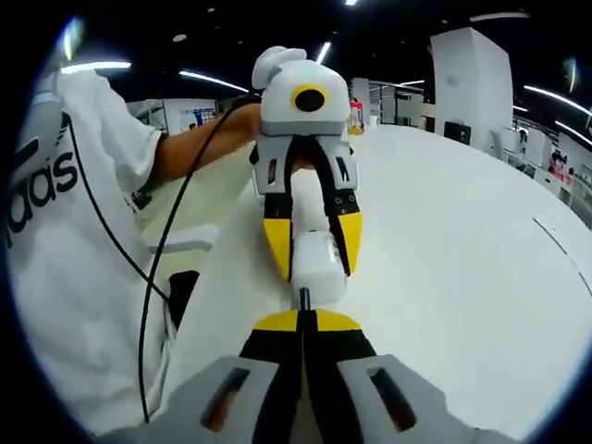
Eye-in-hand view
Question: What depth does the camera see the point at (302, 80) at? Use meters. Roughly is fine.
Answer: 0.12 m

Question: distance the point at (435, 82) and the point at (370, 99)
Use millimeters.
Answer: 4003 mm

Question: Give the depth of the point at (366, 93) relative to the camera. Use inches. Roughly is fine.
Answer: 216 in

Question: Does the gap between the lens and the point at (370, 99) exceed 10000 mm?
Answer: No

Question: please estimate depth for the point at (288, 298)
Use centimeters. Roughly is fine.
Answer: 15 cm

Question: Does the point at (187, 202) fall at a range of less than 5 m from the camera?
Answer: Yes

